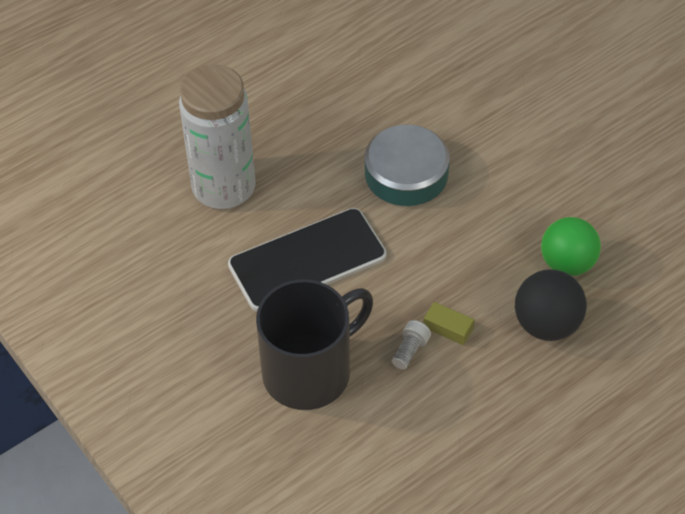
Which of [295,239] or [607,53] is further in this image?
[607,53]

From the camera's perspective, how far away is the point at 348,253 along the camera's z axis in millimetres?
1525

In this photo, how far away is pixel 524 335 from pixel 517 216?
141 millimetres

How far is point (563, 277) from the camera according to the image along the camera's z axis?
143.7cm

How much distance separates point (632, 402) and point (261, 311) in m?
0.351

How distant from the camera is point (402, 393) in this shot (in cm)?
144.1

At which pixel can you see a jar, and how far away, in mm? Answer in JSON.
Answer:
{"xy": [217, 135], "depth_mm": 1471}

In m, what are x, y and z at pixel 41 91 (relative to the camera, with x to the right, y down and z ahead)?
(-0.320, -0.177, 1.665)

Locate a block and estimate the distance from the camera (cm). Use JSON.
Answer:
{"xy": [449, 323], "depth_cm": 146.5}

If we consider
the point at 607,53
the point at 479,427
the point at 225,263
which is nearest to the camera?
the point at 479,427

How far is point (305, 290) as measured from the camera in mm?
1416

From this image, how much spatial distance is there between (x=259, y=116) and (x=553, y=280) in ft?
1.273

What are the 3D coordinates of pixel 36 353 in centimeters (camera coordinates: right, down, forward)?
(-28.9, 9.0, 147.2)

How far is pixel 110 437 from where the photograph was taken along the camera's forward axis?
1.418 metres

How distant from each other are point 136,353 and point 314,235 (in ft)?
0.694

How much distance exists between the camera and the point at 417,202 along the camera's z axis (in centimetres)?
155.9

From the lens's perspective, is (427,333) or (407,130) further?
(407,130)

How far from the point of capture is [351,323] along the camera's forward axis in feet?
4.775

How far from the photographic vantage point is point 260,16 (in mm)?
1726
